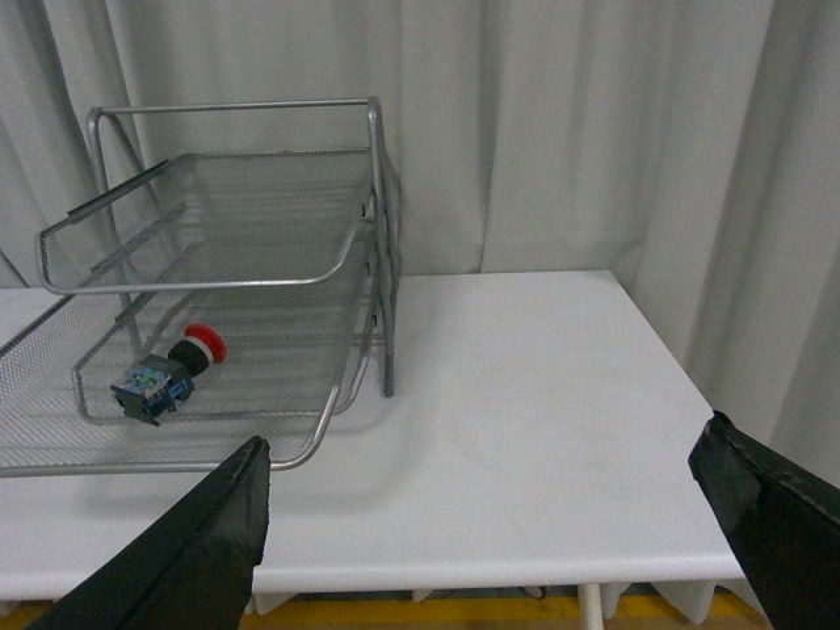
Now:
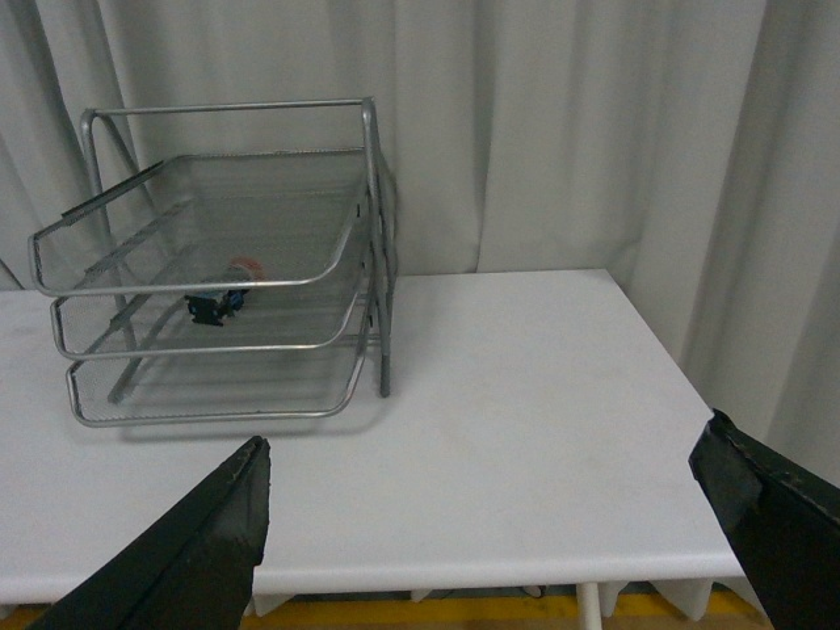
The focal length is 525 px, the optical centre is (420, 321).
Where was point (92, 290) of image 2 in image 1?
[97, 288]
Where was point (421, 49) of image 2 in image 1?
[427, 49]
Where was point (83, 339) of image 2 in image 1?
[88, 337]
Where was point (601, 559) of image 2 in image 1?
[604, 561]
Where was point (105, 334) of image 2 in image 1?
[110, 332]
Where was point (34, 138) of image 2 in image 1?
[40, 136]
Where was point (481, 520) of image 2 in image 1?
[483, 520]
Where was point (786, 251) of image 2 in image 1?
[791, 253]
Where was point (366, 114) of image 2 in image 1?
[372, 114]
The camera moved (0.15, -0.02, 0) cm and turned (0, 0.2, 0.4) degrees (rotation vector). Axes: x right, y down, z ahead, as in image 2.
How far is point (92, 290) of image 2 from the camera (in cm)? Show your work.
Match in image 1: (97, 288)
Lens distortion: small
With the camera's turn undone = (97, 288) rotated by (0, -0.2, -0.4) degrees = (94, 290)
Parallax in x = 94 − 92 = 2 px, too small to triangulate
Estimated depth ≈ 40.6 cm
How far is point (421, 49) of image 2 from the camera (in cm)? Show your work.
Match in image 1: (427, 49)
Lens distortion: small
With the camera's turn undone = (427, 49) rotated by (0, -0.2, -0.4) degrees = (423, 49)
Parallax in x = 423 − 421 = 2 px, too small to triangulate
Estimated depth ≈ 59.3 cm
